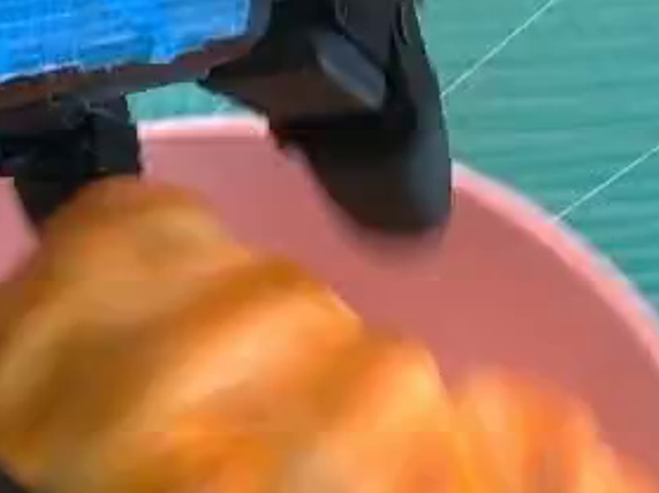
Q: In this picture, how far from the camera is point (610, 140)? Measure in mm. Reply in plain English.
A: That's 365 millimetres.
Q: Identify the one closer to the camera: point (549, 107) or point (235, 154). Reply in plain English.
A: That's point (235, 154).
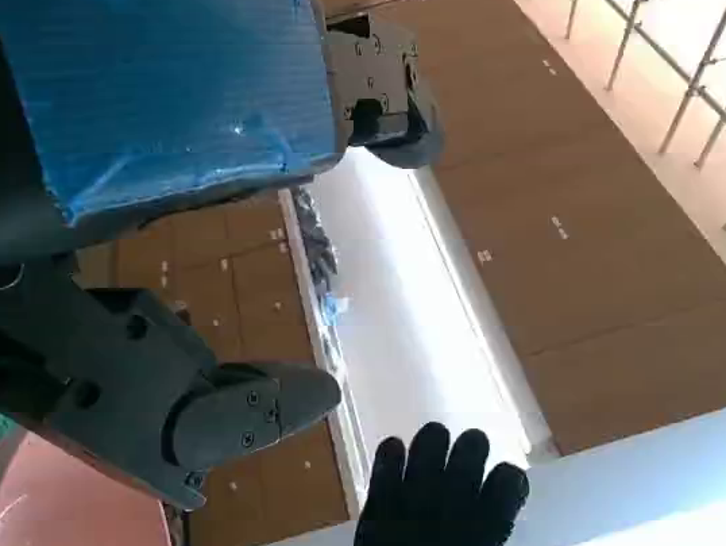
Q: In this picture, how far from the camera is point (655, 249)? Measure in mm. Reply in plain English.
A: That's 1968 millimetres.
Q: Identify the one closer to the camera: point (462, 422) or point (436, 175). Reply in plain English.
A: That's point (462, 422).
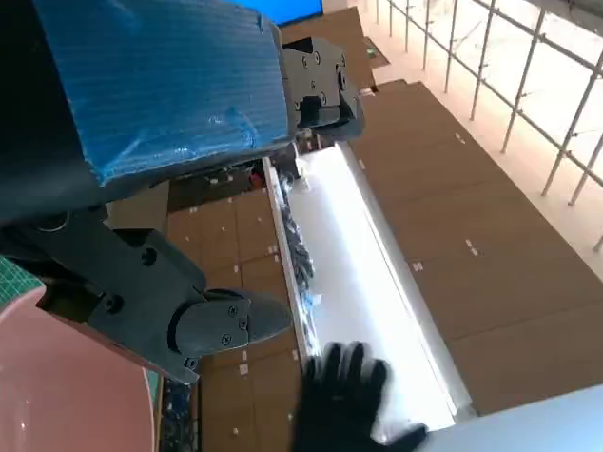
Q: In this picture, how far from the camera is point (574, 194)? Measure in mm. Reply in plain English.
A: That's 2747 millimetres.
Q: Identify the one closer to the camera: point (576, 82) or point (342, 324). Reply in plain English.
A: That's point (342, 324).
